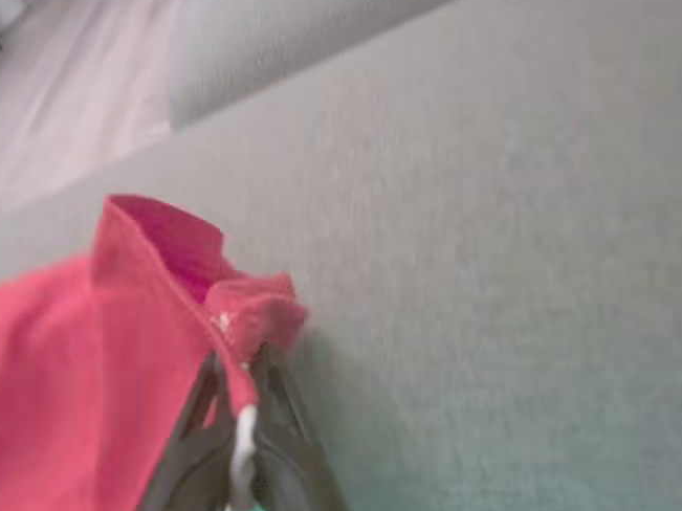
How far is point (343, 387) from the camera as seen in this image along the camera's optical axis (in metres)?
0.175

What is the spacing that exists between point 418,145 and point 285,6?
31.1 cm

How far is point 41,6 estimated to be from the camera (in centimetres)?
271.9

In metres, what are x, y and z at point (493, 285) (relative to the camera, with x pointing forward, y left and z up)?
(0.182, -0.049, -0.010)

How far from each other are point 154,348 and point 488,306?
10.9 cm

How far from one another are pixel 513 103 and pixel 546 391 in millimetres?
129

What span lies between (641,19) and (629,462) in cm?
18.7

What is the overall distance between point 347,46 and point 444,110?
0.815ft

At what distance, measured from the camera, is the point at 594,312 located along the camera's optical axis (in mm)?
165

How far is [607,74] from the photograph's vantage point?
22.7cm

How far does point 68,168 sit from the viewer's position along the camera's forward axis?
1.325 m

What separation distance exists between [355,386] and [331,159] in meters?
0.123

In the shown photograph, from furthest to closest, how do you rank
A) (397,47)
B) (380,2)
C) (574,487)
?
(380,2), (397,47), (574,487)

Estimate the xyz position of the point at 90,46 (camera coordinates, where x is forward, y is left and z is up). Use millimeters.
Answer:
(1878, 925, 785)

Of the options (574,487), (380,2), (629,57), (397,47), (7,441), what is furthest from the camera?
(380,2)

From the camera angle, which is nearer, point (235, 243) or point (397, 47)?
point (235, 243)

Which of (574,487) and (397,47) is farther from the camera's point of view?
(397,47)

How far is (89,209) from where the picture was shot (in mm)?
333

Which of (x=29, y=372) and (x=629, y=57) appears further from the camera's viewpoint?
(x=629, y=57)

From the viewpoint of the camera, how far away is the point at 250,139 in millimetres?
305

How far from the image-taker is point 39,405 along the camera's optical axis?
170 mm

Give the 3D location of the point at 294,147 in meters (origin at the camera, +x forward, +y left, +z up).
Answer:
(0.279, 0.025, 0.056)

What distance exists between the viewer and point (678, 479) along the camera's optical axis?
133 mm
